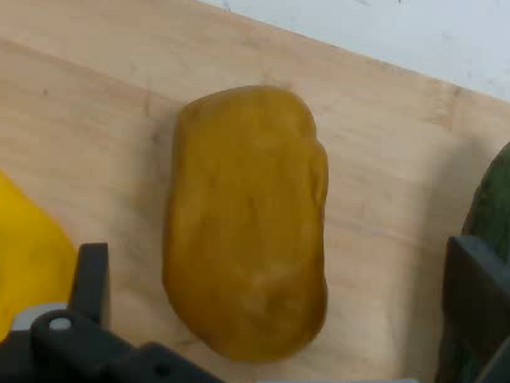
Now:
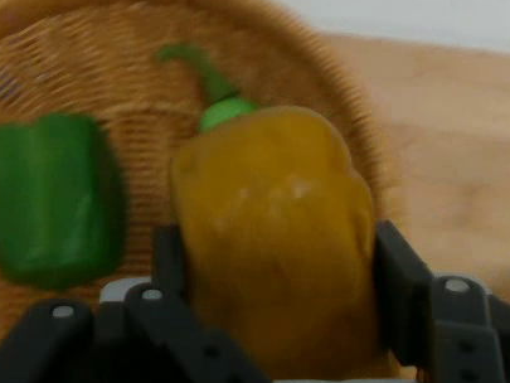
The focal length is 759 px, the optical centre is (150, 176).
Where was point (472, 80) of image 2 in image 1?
out of view
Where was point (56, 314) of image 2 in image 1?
on the gripper
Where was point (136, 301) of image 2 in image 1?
on the gripper
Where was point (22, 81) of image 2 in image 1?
out of view
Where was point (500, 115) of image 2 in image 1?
out of view
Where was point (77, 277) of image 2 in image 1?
out of view
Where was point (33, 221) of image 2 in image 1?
out of view
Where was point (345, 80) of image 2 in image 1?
out of view
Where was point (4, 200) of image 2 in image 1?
out of view
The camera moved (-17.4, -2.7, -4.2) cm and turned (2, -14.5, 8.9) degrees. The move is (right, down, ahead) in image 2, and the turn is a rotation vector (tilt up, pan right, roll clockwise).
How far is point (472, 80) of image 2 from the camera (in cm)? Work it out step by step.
Same point in image 1: out of view, so can't triangulate
Depth ≈ 38.8 cm
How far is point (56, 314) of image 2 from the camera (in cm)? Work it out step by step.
Same point in image 1: it moves with the camera, so can't triangulate
Depth ≈ 14.0 cm
